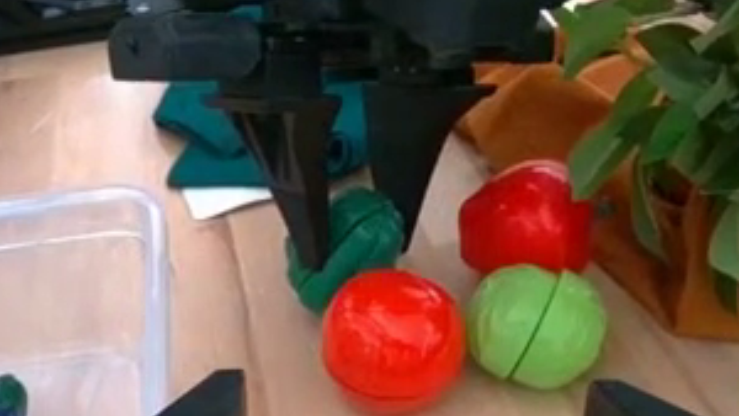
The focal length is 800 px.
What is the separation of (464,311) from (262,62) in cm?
14.2

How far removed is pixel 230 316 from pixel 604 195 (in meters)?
0.173

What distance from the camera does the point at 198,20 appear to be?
25.9 cm

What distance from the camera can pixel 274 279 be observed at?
1.217ft

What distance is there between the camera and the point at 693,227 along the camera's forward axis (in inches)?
12.81

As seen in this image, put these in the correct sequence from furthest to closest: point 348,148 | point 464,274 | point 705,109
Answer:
point 348,148 > point 464,274 > point 705,109

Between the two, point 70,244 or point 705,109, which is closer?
point 705,109

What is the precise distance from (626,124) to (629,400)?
9.41 inches

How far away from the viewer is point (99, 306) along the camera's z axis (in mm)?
329

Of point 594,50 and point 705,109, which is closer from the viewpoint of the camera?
point 705,109

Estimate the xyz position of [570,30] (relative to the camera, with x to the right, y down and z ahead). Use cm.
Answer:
(7.2, -6.4, 29.9)

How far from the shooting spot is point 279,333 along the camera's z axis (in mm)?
342

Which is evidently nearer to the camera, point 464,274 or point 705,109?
point 705,109

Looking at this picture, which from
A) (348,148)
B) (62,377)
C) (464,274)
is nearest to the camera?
(62,377)

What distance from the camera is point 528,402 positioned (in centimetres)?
30.7

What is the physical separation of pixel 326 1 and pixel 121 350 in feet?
0.555

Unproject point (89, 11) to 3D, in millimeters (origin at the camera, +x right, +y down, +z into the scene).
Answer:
(-206, -145, 594)

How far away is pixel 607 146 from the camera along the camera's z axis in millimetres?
319

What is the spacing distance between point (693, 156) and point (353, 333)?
13.2cm

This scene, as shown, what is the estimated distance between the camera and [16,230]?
29.9 cm

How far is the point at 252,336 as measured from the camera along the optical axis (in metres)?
0.341

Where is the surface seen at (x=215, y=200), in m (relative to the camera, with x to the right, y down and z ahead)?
(-0.081, -0.003, 0.421)

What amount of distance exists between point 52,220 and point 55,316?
1.85 inches
